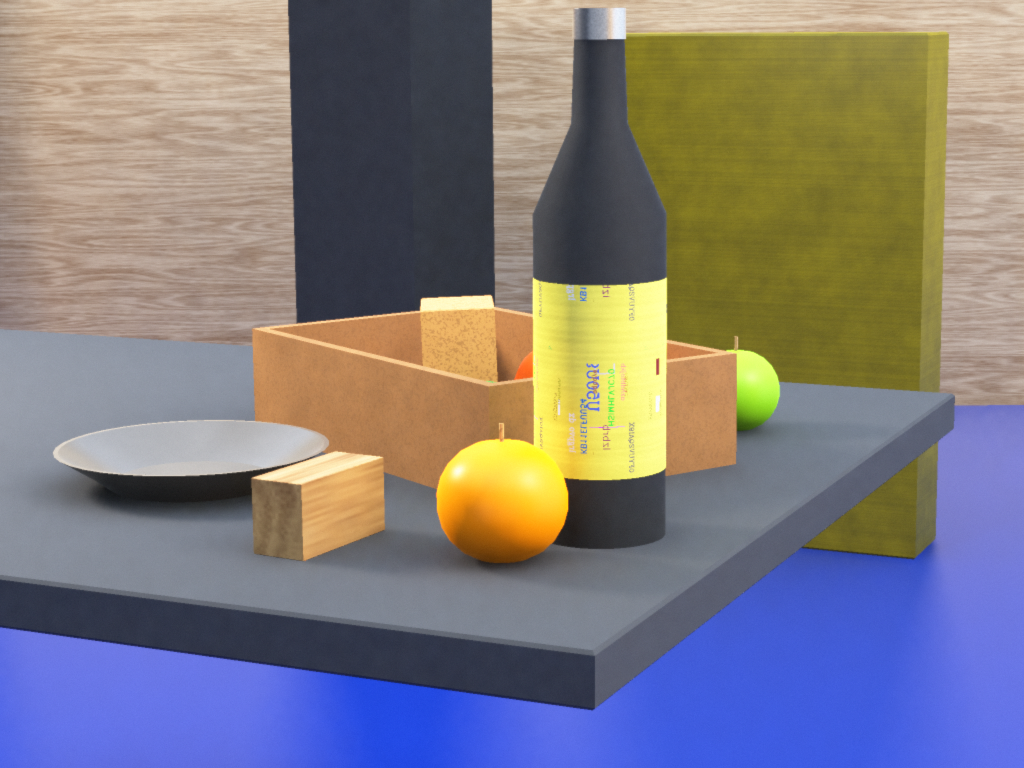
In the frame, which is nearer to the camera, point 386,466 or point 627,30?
point 386,466

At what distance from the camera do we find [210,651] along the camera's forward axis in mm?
1102

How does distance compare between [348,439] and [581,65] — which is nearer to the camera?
[581,65]

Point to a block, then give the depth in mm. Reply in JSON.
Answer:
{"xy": [318, 505], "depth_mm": 1184}

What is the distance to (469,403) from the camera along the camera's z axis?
1308 millimetres

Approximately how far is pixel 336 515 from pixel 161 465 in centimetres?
24.8

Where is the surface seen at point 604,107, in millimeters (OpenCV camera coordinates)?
(51, -153, 1176)

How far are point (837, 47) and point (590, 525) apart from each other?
8.057ft

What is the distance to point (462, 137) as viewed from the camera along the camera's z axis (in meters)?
3.842

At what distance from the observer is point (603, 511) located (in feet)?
3.916

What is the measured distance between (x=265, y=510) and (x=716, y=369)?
353 mm

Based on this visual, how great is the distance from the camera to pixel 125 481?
4.262 feet

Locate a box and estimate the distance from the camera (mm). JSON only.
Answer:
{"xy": [460, 336], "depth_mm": 1417}

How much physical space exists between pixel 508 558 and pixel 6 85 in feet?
12.789

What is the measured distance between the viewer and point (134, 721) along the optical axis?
9.266 feet

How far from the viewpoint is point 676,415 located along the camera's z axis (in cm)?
137.9

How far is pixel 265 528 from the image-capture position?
1.186 m

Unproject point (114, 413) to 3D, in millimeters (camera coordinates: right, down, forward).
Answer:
(-303, 22, 1613)

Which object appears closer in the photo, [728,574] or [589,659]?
[589,659]
